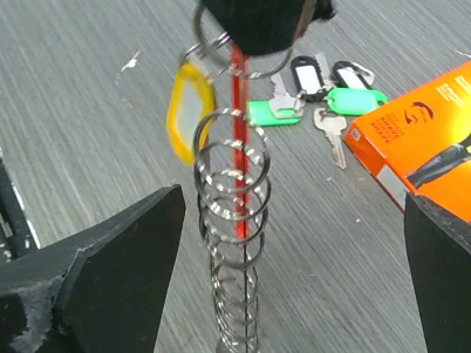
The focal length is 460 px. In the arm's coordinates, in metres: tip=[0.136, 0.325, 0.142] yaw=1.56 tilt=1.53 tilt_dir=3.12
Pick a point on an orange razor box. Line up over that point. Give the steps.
Orange razor box: at (457, 142)
Spot straight below the gripper: (255, 316)
Gap right in the image ≈ 0.134 m
Gap up in the image ≈ 0.123 m
Image right, in the arm's axes = (cos(yaw), sin(yaw)) = (cos(1.56), sin(1.56)) = (0.011, 1.000)
Image up, in the arm's axes = (-sin(yaw), cos(yaw)) = (-1.000, 0.011)
Move = gap right * image right + gap up * image up = 0.134 * (0.011, 1.000) + 0.123 * (-1.000, 0.011) = (-0.122, 0.135) m
Goal = tip + move = (0.136, 0.325) + (-0.122, 0.135) = (0.014, 0.460) m
Length of the move = sqrt((-0.122)^2 + 0.135^2) = 0.182 m
Lined up before the move (within 0.02 m)? 0.182 >= 0.02, so no
